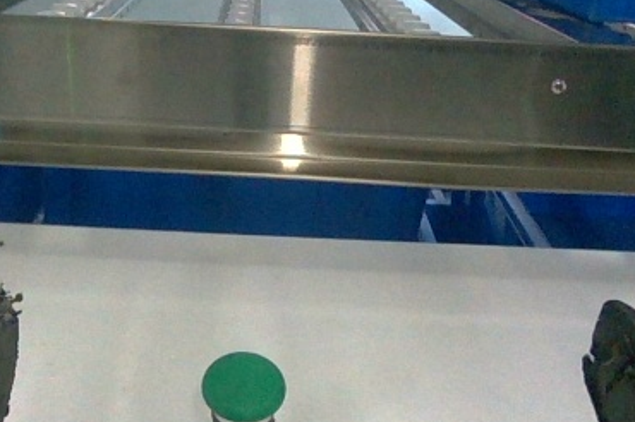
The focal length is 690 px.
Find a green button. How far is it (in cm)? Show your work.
Position in the image: (244, 386)
Opposite edges: (201, 387), (285, 387)
Size in the image = 285 − 201 = 84 px
Real size ≈ 3.8 cm
Depth = focal length × real size ÷ size in the image = 690 × 3.8 ÷ 84 = 31.2 cm
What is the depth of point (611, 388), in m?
0.093
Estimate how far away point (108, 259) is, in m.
0.493
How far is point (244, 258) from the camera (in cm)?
50.1
